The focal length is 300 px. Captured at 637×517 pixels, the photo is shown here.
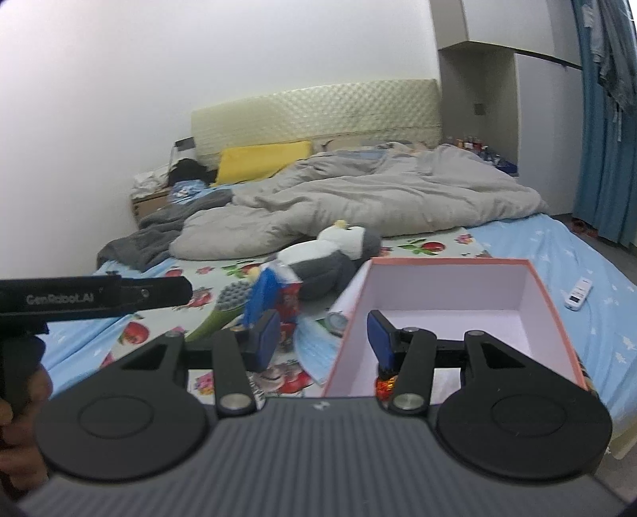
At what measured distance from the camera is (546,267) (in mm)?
587

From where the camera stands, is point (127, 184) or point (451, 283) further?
point (127, 184)

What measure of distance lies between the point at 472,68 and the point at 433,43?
0.349 meters

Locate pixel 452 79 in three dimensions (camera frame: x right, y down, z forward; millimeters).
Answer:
(952, -1241, 1771)

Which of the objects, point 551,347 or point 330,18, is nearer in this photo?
point 551,347

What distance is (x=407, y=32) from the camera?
1.679 meters

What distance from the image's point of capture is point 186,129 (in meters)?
2.010

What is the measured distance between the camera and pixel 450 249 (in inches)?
29.38

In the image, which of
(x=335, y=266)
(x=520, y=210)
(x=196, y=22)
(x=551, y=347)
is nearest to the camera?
(x=551, y=347)

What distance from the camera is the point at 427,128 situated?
191.6cm

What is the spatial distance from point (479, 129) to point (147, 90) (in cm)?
261.9

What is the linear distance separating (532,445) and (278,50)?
2289 millimetres

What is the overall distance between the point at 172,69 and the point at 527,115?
258.3 centimetres

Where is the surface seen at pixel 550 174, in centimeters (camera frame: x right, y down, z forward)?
(166.4, -53.5, 164.5)

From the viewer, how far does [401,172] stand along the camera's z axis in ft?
3.667

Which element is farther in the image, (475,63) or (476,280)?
(475,63)

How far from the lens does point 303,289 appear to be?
22.17 inches

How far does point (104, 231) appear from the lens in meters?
1.505

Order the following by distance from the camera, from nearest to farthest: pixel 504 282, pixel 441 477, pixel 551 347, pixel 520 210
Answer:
pixel 441 477 < pixel 551 347 < pixel 504 282 < pixel 520 210

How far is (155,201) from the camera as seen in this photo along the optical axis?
1798 millimetres

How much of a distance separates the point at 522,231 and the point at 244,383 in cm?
95.1

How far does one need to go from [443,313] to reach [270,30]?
214.8 cm

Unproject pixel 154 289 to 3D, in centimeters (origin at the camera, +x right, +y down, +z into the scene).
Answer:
(-9.9, 2.4, 15.3)
